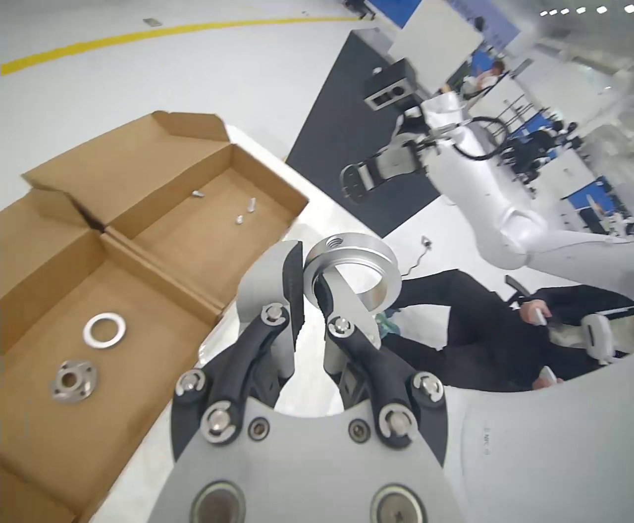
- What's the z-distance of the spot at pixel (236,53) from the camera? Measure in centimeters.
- 212.6 cm
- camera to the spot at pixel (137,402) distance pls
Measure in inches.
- 12.3 in
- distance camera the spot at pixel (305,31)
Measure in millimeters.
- 3169 mm
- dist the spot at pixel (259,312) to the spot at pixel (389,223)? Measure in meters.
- 1.370 m
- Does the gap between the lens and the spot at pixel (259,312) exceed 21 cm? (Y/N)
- N
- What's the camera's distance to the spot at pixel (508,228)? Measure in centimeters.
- 46.4 cm
